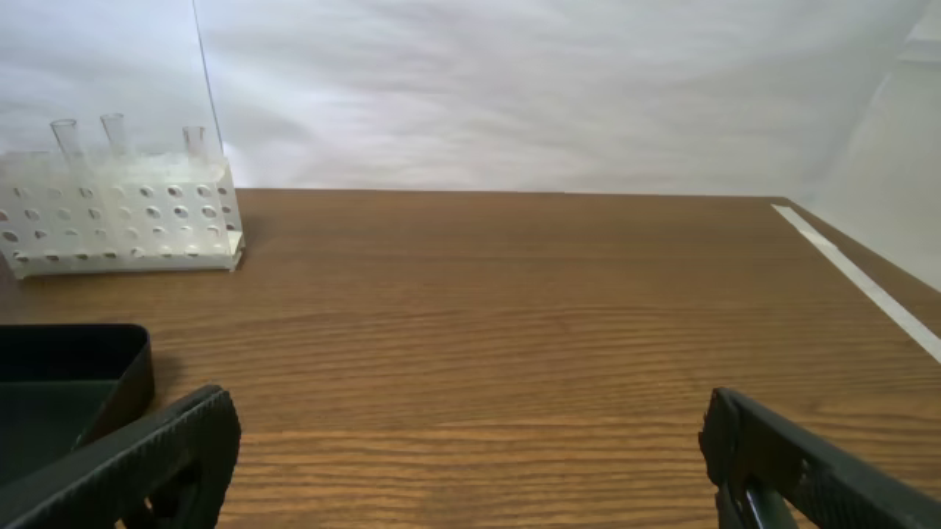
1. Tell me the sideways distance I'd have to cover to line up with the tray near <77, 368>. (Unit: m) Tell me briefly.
Taken left-right from the claw, the tray near <77, 368> is located 0.266 meters left.
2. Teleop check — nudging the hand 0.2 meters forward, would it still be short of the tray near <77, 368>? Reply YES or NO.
NO
